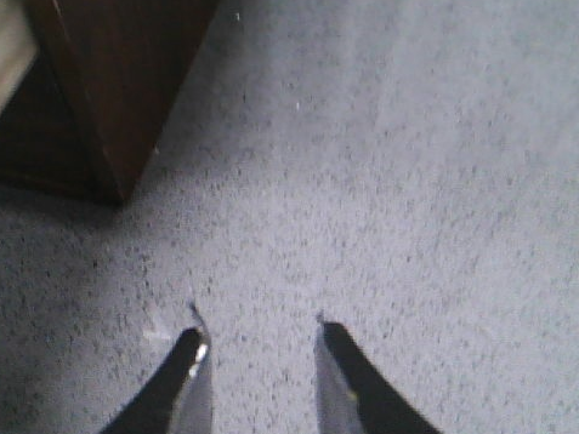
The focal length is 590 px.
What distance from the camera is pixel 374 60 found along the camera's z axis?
40.6 centimetres

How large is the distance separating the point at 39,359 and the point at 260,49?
244 mm

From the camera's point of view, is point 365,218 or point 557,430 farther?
point 365,218

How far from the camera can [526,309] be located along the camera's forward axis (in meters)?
0.311

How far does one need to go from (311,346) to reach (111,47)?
17.0 cm

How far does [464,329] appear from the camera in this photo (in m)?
0.303

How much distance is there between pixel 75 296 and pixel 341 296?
13.7 cm

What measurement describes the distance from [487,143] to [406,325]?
0.443 feet

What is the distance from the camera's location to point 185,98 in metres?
0.379

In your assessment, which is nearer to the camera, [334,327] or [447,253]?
[334,327]

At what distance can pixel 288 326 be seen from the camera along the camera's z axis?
0.981ft

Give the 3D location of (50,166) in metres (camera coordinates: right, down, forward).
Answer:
(-0.126, -0.027, 0.310)

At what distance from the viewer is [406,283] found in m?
0.315

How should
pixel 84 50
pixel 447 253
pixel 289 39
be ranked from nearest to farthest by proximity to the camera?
1. pixel 84 50
2. pixel 447 253
3. pixel 289 39

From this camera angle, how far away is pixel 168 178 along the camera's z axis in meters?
0.344

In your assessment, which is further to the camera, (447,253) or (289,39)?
(289,39)

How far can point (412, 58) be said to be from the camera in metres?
0.408

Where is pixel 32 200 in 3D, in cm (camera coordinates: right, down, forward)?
(-14.6, -0.9, 33.2)

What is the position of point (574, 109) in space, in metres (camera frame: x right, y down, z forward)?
(0.181, -0.068, 0.387)

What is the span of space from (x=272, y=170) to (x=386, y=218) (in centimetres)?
7.2

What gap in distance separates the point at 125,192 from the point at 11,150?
62 mm

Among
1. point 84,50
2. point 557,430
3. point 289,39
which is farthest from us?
point 289,39

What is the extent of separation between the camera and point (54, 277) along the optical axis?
30.8 cm
